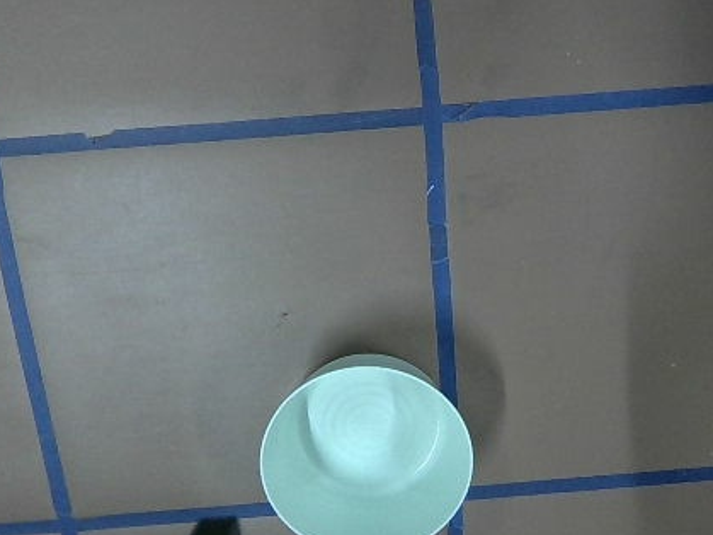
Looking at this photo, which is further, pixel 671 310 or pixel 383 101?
pixel 671 310

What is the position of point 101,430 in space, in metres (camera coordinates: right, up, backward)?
(-0.154, -0.098, -0.497)

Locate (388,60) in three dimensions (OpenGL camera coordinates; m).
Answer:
(0.017, 0.112, -0.424)

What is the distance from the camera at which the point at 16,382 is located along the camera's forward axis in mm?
489

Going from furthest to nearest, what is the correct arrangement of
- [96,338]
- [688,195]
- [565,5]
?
[96,338], [688,195], [565,5]

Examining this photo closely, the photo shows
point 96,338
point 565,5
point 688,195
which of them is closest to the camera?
point 565,5

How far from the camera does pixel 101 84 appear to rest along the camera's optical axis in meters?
0.434

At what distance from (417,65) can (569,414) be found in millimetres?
230

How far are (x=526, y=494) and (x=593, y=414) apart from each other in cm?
6.8

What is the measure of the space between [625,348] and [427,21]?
0.224m

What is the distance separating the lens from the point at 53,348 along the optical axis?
1.582 ft

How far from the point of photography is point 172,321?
47.4 cm

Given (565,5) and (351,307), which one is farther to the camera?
(351,307)

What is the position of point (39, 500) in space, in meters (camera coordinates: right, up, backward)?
(-0.196, -0.144, -0.513)

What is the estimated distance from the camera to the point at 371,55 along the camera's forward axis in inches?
16.66

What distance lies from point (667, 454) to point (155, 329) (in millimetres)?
323

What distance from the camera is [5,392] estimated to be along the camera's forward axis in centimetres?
49.2

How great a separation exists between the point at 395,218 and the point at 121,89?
0.538 feet

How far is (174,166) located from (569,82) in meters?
0.222

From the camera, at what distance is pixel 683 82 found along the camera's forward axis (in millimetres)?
420

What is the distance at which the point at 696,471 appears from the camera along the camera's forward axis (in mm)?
491

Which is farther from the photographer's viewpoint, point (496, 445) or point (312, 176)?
point (496, 445)

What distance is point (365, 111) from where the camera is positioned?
432 mm
